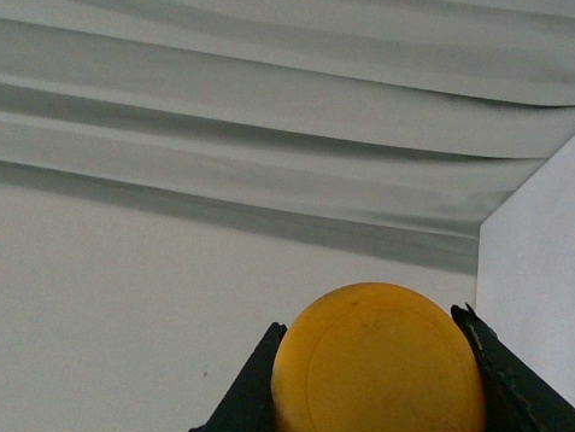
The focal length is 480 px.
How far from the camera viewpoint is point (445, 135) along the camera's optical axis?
0.563 metres

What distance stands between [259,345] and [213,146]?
0.581m

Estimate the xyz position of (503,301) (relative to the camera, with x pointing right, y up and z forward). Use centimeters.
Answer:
(31.0, -12.2, 66.9)

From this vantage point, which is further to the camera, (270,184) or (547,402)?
(270,184)

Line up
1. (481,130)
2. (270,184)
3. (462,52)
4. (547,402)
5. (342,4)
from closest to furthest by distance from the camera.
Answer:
(547,402), (342,4), (462,52), (481,130), (270,184)

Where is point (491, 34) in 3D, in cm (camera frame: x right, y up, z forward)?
(17.7, 15.8, 40.7)

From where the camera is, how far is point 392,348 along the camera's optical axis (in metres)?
0.078

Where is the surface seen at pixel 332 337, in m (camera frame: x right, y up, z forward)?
(0.007, -0.020, 0.078)

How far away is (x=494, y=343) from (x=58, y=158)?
0.784m

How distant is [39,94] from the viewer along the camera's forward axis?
59.2cm

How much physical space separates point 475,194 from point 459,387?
685mm

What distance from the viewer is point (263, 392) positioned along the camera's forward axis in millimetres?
75

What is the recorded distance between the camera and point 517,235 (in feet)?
2.155

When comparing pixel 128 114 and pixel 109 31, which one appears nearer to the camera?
pixel 109 31

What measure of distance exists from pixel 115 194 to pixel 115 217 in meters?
0.041

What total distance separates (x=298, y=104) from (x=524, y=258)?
1.206ft

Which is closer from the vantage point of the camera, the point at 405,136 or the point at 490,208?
the point at 405,136

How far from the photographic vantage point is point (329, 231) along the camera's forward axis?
33.15 inches

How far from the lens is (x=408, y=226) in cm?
82.9

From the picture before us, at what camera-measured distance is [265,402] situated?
73 mm

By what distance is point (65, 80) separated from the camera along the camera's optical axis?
54.6 cm

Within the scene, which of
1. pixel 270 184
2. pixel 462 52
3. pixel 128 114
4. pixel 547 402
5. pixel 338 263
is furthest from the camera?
pixel 338 263

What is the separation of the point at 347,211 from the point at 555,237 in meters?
0.339
